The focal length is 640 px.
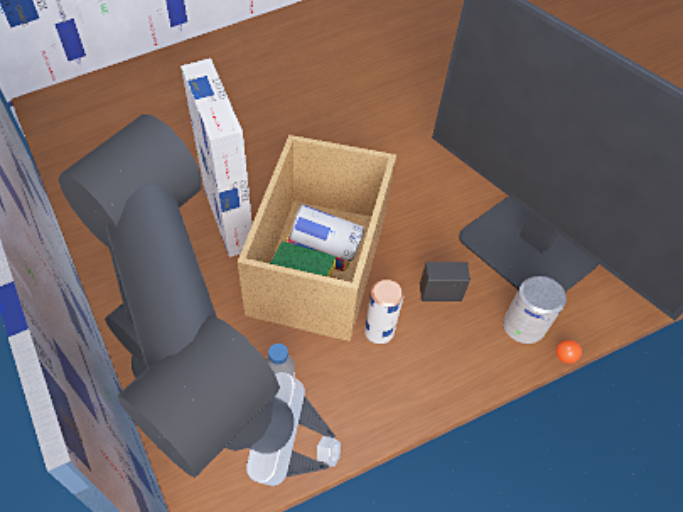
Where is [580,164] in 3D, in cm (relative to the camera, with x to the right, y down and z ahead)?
(37.0, -14.0, 108.4)

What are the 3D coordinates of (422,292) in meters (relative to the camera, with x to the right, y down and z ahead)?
(0.144, 0.069, 1.196)

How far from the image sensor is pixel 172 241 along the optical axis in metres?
0.589

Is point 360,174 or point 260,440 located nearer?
point 260,440

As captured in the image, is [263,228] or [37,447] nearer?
[263,228]

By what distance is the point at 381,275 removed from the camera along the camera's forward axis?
1236mm

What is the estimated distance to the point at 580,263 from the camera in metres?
1.263

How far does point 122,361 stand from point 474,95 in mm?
779

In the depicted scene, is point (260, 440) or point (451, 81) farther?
point (451, 81)

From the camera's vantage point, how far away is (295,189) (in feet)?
4.277

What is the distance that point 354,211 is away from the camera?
51.78 inches

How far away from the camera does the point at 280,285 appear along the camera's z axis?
1054mm

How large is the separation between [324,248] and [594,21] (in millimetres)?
1027

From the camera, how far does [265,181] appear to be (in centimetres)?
136.6

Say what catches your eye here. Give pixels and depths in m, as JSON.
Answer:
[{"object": "can", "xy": [326, 233], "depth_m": 1.116}, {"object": "monitor", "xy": [601, 159], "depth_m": 1.051}, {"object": "box", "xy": [444, 282], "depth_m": 1.154}]

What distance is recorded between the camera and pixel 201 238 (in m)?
1.268

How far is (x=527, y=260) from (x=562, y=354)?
0.694 ft

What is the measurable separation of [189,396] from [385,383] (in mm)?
639
